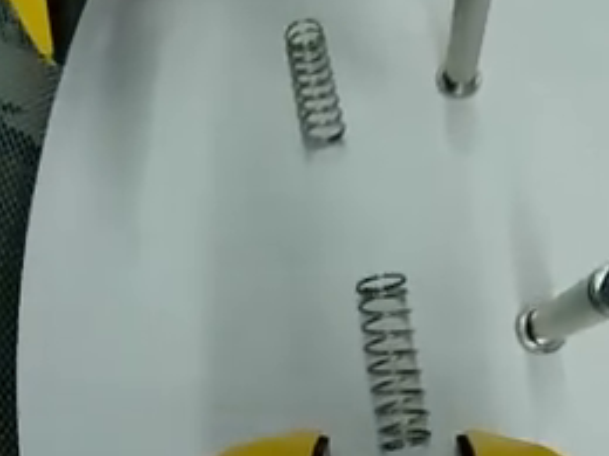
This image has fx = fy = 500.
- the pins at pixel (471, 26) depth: 5.5 inches
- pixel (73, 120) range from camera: 7.8 inches
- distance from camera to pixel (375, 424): 5.4 inches
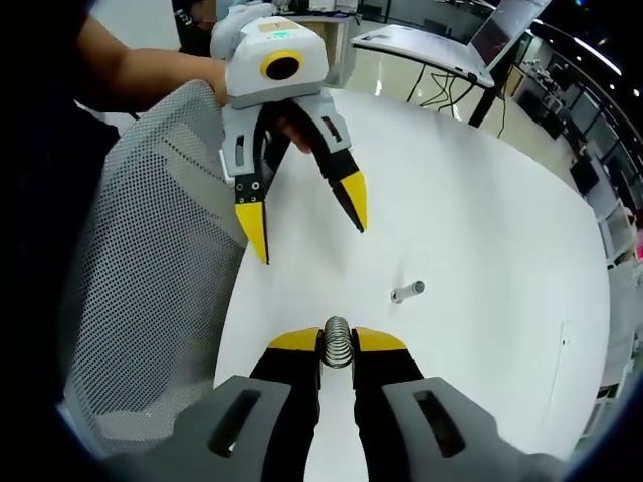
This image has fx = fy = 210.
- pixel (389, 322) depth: 8.2 inches
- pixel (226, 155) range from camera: 5.4 inches
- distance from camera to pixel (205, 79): 6.0 inches
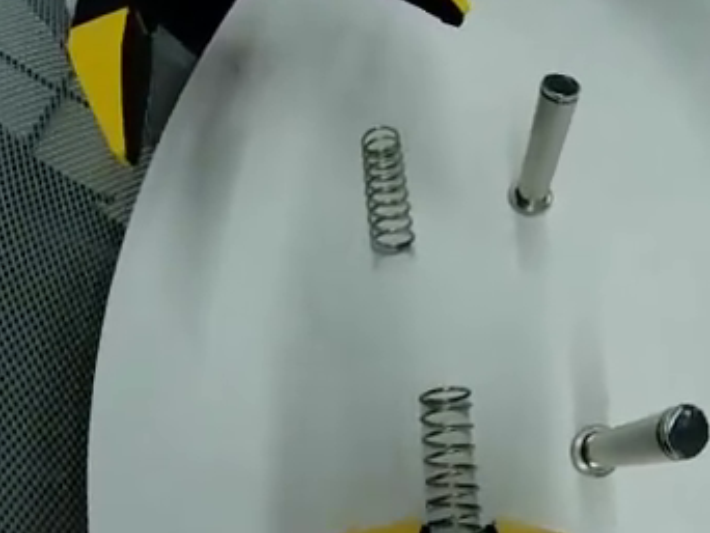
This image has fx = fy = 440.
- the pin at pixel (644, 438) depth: 2.7 inches
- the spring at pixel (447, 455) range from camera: 4.7 inches
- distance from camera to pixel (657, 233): 5.6 inches
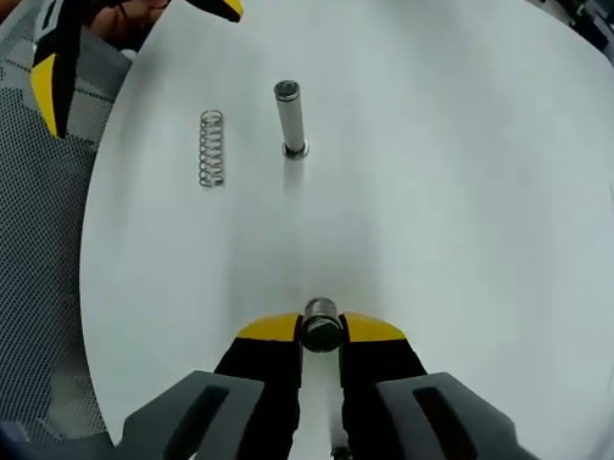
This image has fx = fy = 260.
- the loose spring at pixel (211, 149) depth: 6.1 inches
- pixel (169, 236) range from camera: 5.7 inches
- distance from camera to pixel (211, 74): 6.7 inches
